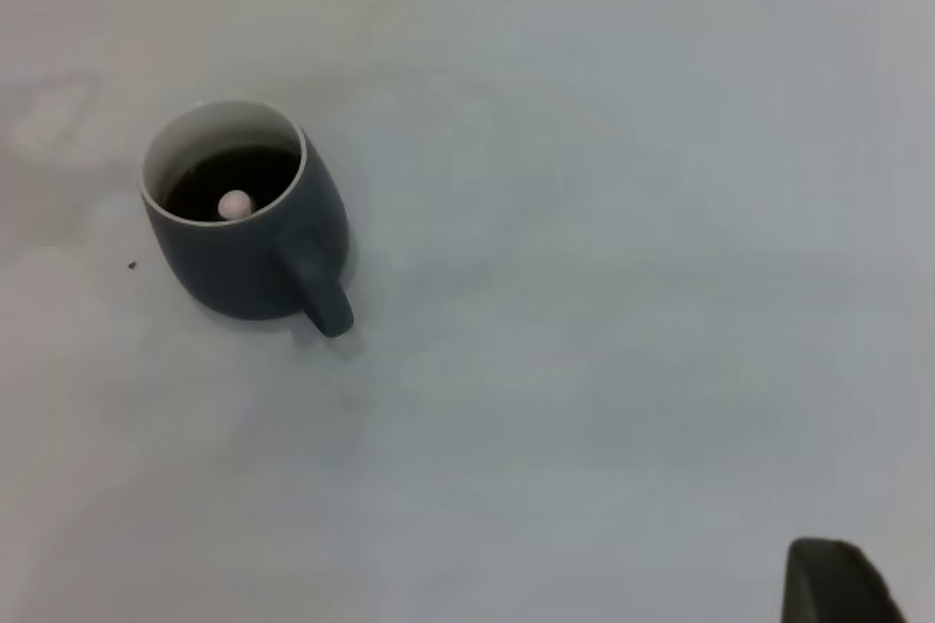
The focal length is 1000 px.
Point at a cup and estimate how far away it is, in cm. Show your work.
Pixel: (261, 266)
Edge pixels: (209, 103), (281, 316)
Size in the image = √((281 − 209)² + (316 − 103)²) = 225 px
Actual size ≈ 11.6 cm
Distance from the camera = focal length × actual size ÷ size in the image = 1000 × 11.6 ÷ 225 = 51.6 cm
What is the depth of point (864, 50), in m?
0.65
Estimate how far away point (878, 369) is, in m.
0.53
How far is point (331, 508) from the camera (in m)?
0.49
